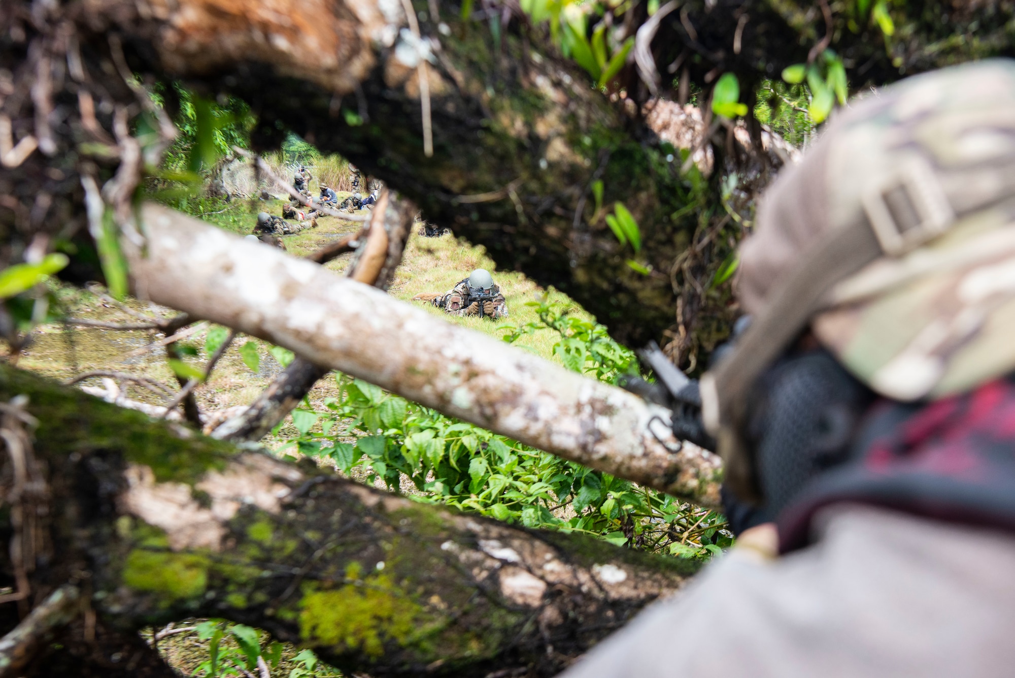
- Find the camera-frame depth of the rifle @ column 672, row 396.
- 93.7 centimetres
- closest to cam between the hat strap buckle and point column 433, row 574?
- the hat strap buckle
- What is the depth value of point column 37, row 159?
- 76.6 centimetres
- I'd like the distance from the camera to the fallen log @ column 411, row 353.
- 90.5 centimetres
